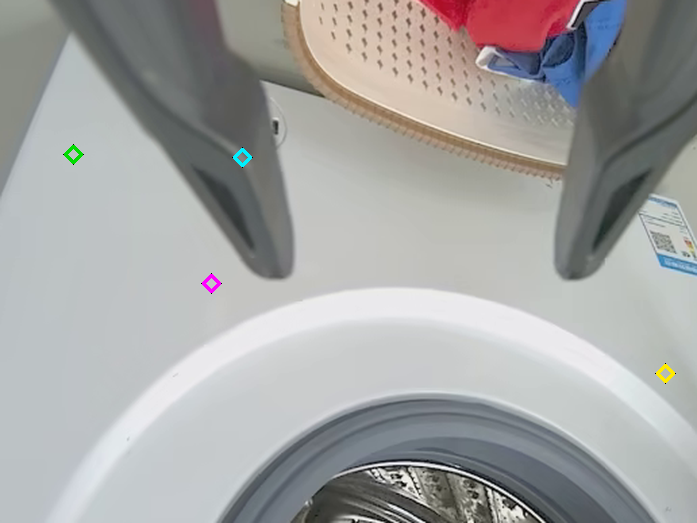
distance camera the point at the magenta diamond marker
43.3 cm.
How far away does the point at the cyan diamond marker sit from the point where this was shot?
8.7 cm.
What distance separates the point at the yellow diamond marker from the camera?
51.6 cm.
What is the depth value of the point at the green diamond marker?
47.0 cm.
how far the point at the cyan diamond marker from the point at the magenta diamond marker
35.5 cm.
